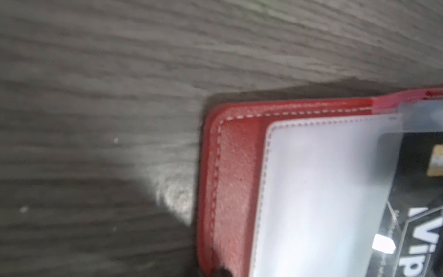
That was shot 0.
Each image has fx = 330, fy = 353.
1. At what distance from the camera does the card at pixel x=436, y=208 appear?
13.0 centimetres
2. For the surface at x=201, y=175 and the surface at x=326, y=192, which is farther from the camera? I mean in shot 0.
the surface at x=326, y=192
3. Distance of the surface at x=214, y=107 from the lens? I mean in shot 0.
8.0 centimetres
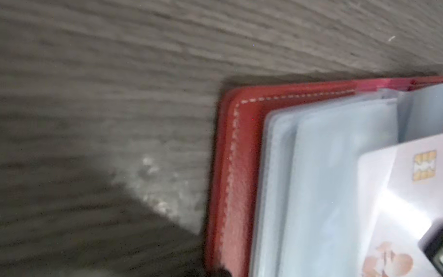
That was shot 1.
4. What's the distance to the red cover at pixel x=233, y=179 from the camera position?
8.7 centimetres
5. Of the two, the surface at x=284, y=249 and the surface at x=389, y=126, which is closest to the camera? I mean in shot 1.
the surface at x=284, y=249
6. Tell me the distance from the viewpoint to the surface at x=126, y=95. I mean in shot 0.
6.7 centimetres
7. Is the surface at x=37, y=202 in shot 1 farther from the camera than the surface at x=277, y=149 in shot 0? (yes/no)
no
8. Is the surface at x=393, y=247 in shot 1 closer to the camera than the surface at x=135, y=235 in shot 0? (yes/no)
no
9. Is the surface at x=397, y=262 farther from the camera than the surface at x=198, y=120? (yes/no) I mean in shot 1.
yes
